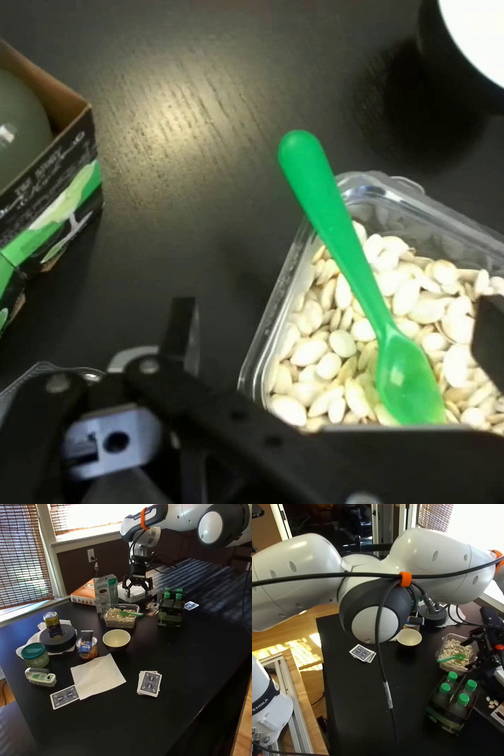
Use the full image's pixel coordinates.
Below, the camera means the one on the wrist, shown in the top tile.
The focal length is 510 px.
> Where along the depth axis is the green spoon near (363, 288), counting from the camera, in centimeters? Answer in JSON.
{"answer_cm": 23.6}
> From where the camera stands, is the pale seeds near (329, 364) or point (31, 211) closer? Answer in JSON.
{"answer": "point (31, 211)"}
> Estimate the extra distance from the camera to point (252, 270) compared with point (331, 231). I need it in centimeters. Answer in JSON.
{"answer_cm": 6.6}
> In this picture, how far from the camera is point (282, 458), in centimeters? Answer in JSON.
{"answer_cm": 8.0}
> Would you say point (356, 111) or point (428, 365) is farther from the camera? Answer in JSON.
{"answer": "point (356, 111)"}
